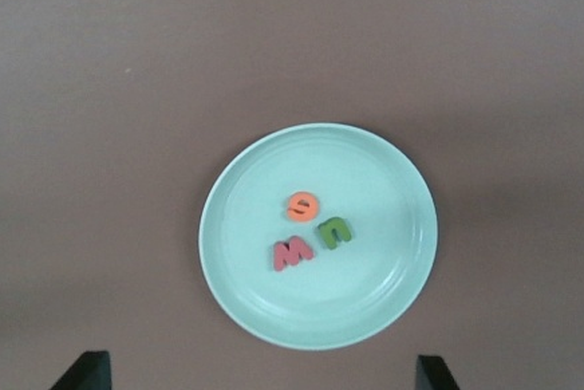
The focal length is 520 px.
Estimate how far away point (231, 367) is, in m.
0.479
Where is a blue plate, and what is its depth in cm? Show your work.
Location: (332, 299)
Edges: (200, 236), (437, 236)
Apparent size = 437 − 200 = 237 px
Actual size ≈ 19.8 cm
Depth = focal length × actual size / apparent size = 520 × 19.8 / 237 = 43.4 cm
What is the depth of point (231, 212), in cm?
43.5
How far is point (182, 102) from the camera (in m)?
0.418
